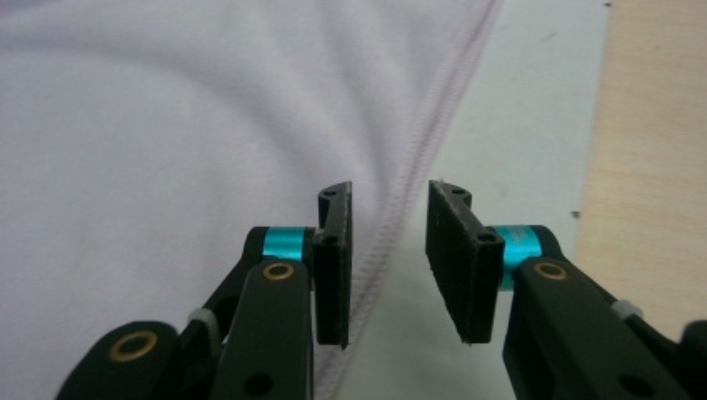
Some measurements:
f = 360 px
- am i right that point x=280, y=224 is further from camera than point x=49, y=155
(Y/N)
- N.
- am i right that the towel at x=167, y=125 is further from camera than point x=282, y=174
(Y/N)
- Y.
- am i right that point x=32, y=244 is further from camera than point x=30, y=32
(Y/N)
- N.
